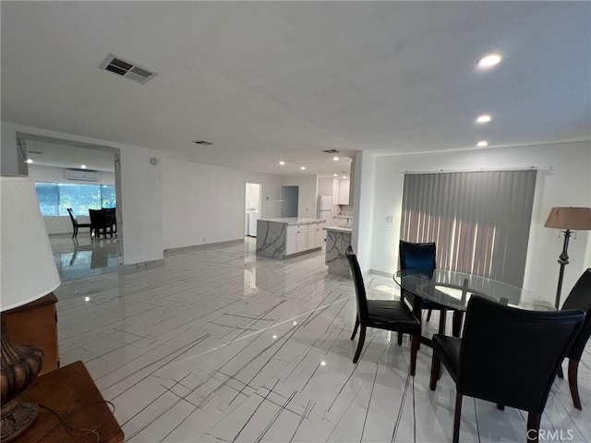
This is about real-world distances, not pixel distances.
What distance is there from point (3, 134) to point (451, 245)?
675 cm

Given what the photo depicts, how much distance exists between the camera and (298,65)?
69.3 inches

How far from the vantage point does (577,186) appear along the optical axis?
339cm

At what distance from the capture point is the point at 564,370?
2.34 meters

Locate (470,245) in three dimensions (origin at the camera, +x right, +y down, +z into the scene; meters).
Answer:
(2.83, 0.40, 4.14)

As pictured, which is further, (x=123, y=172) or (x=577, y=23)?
(x=123, y=172)

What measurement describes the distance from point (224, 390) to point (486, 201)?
4363mm

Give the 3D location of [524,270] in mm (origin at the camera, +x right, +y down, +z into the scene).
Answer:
(3370, 726, 3766)

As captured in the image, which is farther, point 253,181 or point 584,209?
point 253,181

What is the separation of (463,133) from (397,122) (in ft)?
3.40

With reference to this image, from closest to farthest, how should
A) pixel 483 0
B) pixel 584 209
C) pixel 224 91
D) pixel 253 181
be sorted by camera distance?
pixel 483 0, pixel 224 91, pixel 584 209, pixel 253 181

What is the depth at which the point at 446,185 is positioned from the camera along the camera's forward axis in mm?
4328

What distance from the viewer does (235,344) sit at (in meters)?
2.54

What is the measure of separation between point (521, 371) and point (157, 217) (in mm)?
5727

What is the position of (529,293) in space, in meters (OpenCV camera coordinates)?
(2.29, 0.71, 2.51)

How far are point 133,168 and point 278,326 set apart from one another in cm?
406

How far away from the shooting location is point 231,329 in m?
2.81

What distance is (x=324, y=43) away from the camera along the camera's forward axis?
1.52 m

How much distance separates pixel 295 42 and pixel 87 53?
4.62 ft

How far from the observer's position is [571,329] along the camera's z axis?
1290 mm

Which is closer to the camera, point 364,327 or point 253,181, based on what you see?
point 364,327

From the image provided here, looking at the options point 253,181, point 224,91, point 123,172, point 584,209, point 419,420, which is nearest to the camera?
point 419,420

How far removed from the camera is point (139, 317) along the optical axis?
3.03 meters
